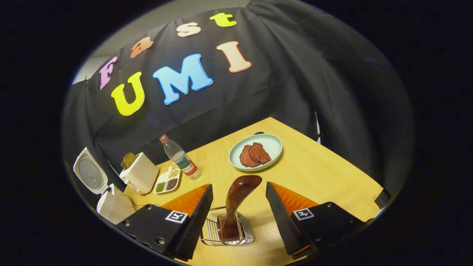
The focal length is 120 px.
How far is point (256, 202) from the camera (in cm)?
24.9
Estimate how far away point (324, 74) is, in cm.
46.3
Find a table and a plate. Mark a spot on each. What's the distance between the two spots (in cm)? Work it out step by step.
Table: at (314, 173), depth ~ 24.9 cm
Plate: at (271, 142), depth ~ 43.8 cm
Offset in the image plane ~ 11.0 cm
Depth offset = 43.8 - 24.9 = 18.9 cm
Distance = sqrt(offset in the image plane**2 + depth offset**2) = sqrt(11.0**2 + 18.9**2) = 21.9 cm
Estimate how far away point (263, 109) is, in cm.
79.4
